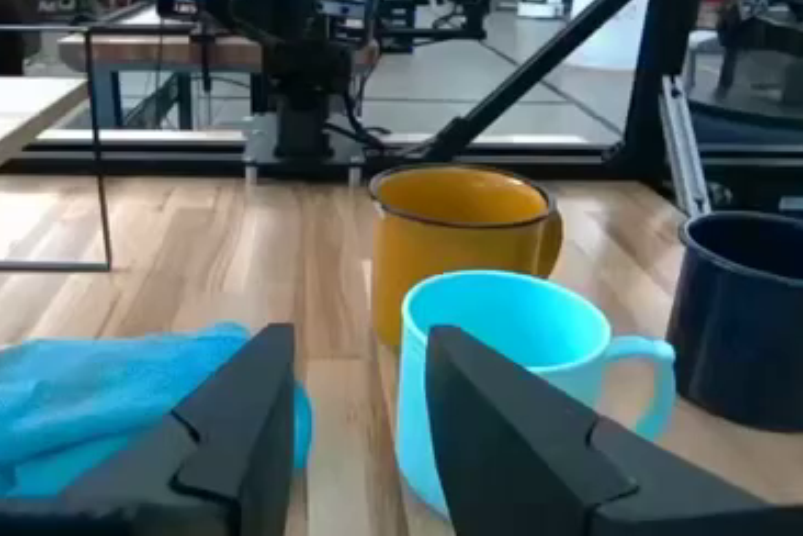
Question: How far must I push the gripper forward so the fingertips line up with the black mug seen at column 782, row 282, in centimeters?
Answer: 22 cm forward.

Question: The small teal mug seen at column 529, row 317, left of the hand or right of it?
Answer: Right, that's it.

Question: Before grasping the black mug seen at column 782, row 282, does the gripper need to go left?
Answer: No

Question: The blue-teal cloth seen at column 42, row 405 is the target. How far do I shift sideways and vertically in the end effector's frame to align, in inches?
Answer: Shift 5 in to the left and 5 in down.

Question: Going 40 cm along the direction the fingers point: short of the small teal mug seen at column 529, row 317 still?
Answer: No

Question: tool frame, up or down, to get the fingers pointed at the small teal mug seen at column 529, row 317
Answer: For pointing at the small teal mug seen at column 529, row 317, the required vertical shift in the gripper frame is down.

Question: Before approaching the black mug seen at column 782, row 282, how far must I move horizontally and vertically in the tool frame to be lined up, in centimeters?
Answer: To line the gripper up with the black mug seen at column 782, row 282 in its own frame, it should move 22 cm to the right and 8 cm down.

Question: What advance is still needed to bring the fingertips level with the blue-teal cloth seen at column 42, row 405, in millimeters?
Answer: 178 mm more.

